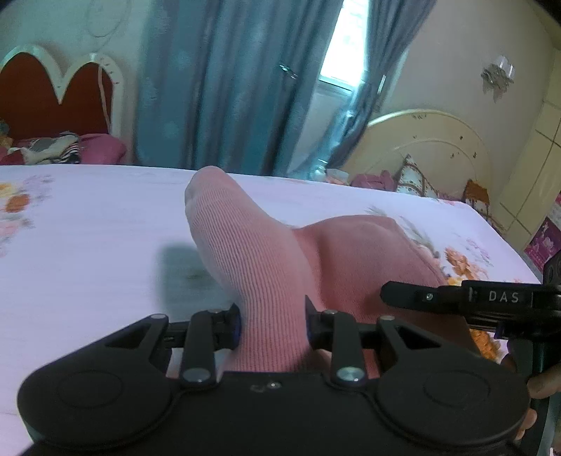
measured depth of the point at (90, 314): 8.8 in
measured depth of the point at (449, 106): 52.7 in
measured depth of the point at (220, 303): 11.5 in
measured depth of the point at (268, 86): 43.9 in
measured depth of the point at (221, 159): 51.6 in
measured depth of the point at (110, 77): 35.9 in
